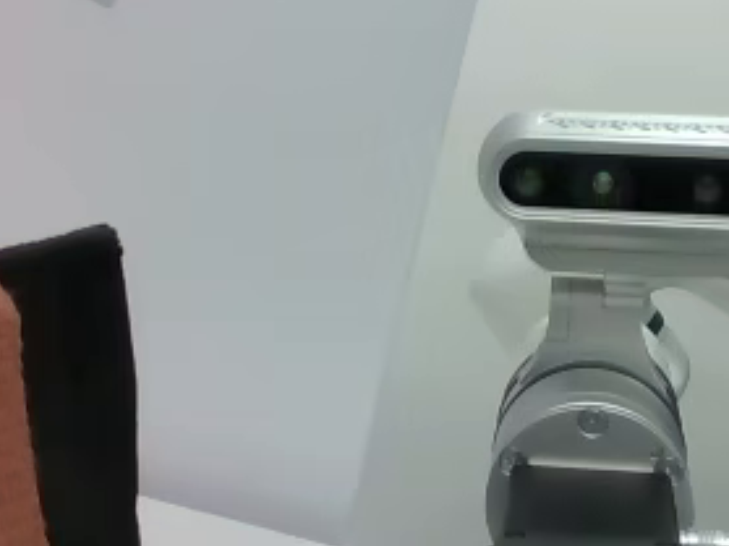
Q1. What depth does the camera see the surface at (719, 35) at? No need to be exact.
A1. Looks like 179 cm.

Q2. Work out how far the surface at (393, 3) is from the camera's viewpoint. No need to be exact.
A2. About 90 cm.

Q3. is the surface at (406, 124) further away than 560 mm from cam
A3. Yes

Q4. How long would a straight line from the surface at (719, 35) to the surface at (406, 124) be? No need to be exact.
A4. 97 cm

